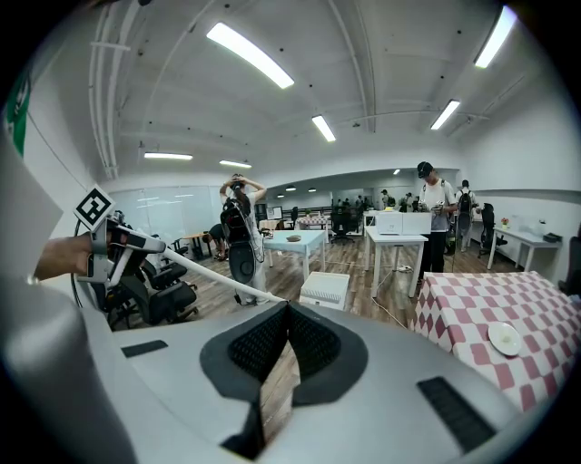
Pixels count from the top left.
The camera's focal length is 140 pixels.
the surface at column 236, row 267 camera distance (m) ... 1.42
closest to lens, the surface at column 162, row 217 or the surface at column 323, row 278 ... surface at column 323, row 278
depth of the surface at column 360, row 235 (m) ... 4.13
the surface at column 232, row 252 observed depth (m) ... 1.42
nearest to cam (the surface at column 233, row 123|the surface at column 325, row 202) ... surface at column 233, row 123
